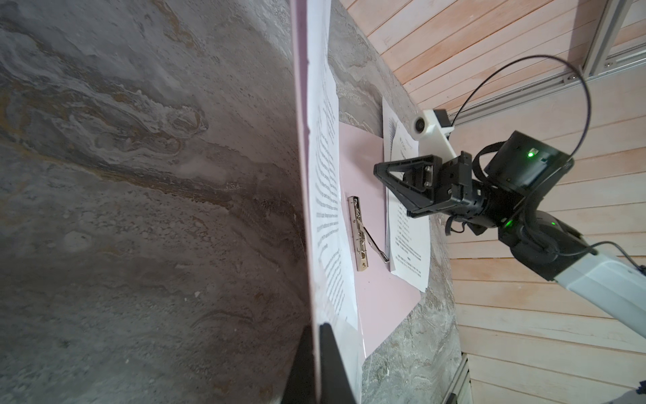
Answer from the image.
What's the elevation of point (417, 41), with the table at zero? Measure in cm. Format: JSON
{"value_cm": 6.1}

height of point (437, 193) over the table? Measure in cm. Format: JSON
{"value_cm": 10.5}

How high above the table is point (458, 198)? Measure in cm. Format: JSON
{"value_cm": 12.6}

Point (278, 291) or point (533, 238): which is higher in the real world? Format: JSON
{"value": "point (533, 238)"}

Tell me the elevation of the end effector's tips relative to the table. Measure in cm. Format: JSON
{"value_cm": 10.5}

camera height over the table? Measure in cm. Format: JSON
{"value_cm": 17.4}

